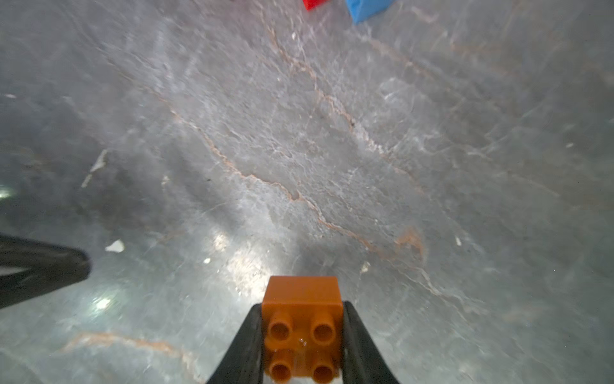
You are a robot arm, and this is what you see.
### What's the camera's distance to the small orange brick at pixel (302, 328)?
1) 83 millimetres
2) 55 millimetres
1

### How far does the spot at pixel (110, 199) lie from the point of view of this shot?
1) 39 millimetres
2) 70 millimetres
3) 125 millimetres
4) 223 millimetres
3

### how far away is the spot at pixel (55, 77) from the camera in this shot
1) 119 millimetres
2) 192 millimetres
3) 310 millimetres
1

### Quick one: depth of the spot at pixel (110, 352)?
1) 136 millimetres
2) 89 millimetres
1

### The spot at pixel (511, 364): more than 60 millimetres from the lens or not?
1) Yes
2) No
1

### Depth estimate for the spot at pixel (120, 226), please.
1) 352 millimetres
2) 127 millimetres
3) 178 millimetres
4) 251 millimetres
2

